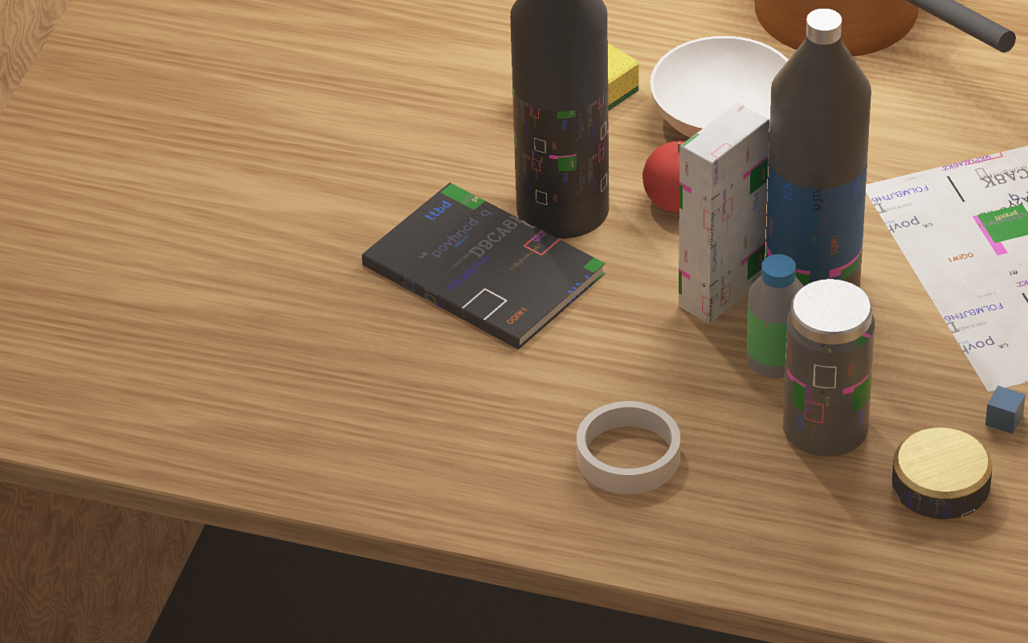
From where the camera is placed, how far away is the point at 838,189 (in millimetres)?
3148

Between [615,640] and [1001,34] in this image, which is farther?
[615,640]

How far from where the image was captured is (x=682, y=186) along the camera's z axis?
124.48 inches

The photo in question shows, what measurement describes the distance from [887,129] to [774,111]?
1.135 ft

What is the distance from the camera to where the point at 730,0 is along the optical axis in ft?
11.79

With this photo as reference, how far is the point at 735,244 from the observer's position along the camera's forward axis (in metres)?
3.21

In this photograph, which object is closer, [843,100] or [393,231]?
[843,100]

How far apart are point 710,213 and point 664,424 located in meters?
0.19

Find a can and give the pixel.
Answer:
(941,473)

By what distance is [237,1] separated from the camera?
361.1cm

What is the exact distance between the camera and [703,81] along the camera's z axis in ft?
11.43

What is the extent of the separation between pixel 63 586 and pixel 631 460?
1.01 metres

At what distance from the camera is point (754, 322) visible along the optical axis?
3.16 meters

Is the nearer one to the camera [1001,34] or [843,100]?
[843,100]

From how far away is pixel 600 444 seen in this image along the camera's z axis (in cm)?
313.8

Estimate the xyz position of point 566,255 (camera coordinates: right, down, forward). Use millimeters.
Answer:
(49, -61, 3299)

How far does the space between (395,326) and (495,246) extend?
0.428 ft

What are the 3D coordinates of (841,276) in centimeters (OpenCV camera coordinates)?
(29.7, -4.1, 322.5)
